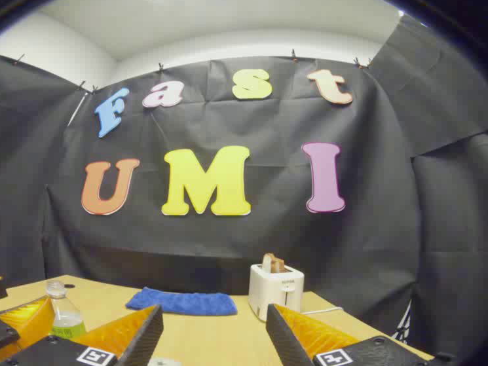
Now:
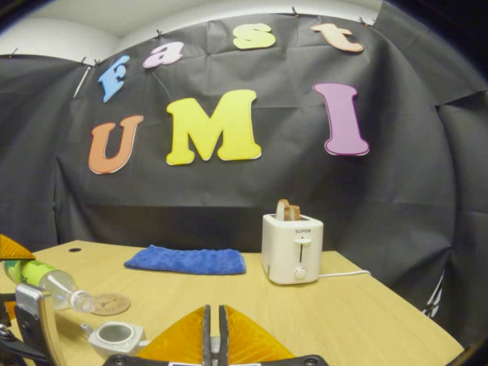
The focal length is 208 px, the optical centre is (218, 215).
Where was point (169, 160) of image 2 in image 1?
[164, 210]
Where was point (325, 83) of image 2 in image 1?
[312, 142]
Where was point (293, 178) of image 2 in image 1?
[278, 233]
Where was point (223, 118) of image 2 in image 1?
[217, 175]
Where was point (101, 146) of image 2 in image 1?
[96, 185]
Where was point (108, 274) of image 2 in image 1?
[113, 313]
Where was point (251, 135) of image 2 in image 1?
[243, 192]
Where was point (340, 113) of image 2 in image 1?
[322, 173]
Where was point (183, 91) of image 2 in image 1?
[180, 140]
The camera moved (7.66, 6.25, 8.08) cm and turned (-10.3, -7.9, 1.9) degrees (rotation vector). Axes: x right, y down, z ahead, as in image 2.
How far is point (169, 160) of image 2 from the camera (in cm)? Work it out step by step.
Same point in image 1: (164, 210)
Lens distortion: too large to triangulate
Depth ≈ 73.9 cm
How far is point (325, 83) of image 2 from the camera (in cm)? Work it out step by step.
Same point in image 1: (312, 142)
Lens distortion: too large to triangulate
Depth ≈ 49.6 cm
